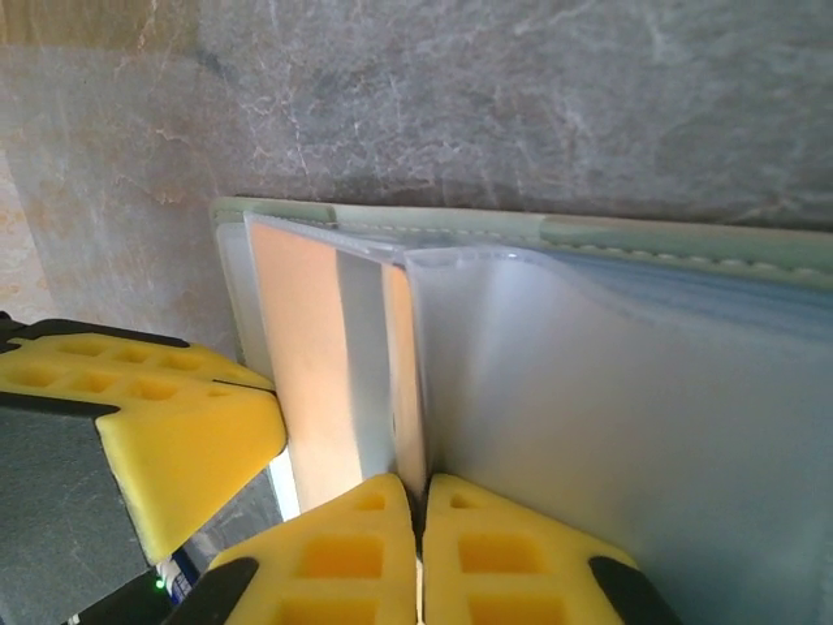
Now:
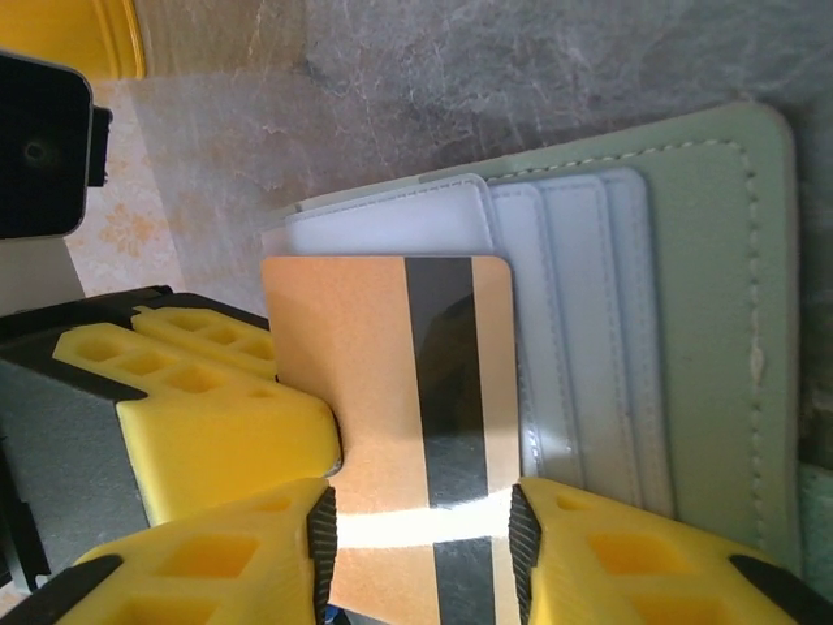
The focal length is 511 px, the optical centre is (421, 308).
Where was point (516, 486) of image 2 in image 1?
moved
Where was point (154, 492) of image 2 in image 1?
moved
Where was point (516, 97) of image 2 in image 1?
[493, 153]
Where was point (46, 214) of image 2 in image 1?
out of view
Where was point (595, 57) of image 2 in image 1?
[600, 128]
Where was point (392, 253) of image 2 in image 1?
moved
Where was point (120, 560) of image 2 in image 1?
on the gripper
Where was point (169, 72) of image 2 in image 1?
[28, 43]
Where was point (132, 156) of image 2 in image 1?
out of view
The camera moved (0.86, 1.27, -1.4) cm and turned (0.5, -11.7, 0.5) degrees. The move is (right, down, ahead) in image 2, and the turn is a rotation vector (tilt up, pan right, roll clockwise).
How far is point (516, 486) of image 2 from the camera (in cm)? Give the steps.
Match in image 1: it moved, so can't triangulate
Estimated depth ≈ 8.7 cm
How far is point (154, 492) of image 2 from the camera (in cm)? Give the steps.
Match in image 1: it moved, so can't triangulate
Estimated depth ≈ 9.2 cm
